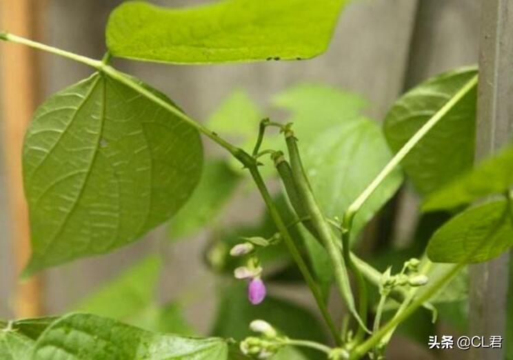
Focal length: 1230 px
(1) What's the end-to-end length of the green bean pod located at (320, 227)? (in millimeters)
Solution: 103 mm
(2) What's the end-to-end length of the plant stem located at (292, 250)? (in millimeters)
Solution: 95 mm
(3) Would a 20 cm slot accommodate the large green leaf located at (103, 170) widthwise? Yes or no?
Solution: yes
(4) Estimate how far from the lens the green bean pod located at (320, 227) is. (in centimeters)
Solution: 58 cm
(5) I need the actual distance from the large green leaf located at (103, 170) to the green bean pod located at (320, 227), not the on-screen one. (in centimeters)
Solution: 14 cm
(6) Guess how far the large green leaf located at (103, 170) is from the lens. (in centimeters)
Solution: 66 cm
